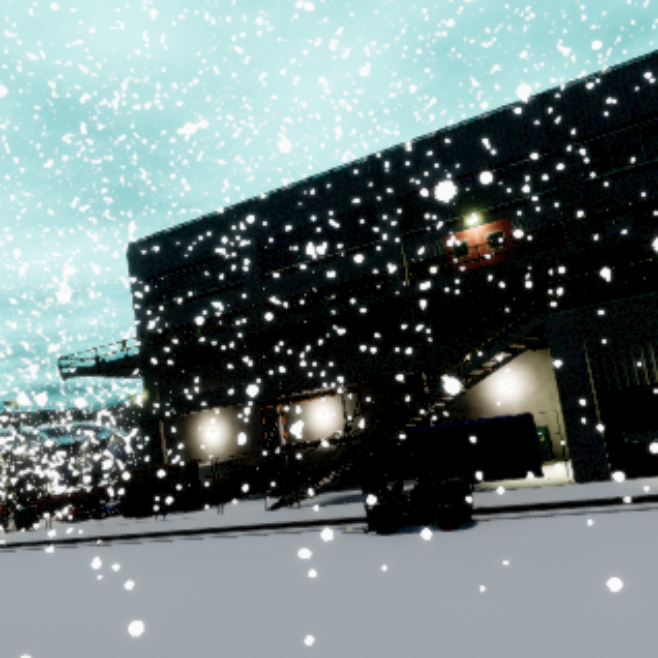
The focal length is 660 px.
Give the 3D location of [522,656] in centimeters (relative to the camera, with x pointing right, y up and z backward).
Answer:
(221, -376, -740)

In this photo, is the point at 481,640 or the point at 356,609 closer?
the point at 481,640

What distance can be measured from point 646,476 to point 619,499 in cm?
346

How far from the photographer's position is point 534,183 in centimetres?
2819

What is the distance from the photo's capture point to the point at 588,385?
18849 mm

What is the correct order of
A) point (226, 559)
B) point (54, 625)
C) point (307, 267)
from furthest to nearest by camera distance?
point (307, 267)
point (226, 559)
point (54, 625)

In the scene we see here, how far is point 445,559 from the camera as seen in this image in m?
12.8

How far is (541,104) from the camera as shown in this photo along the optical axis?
1101 inches

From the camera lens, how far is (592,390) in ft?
61.7

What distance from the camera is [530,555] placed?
39.8 ft

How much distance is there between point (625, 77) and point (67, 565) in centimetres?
2683

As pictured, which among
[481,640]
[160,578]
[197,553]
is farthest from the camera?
[197,553]

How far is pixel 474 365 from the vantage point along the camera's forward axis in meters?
20.9

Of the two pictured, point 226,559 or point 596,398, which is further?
point 596,398

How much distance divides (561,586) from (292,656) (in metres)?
4.25

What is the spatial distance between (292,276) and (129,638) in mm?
24310

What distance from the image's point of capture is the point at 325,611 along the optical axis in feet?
34.3

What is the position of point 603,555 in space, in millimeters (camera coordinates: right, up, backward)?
(4764, -3966, -11336)

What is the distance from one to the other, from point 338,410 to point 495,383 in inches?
306

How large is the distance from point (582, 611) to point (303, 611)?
440 cm

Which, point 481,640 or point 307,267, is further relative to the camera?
point 307,267

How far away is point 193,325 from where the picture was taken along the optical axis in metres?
36.6

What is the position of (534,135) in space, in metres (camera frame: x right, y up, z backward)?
(8.64, 8.03, -28.19)
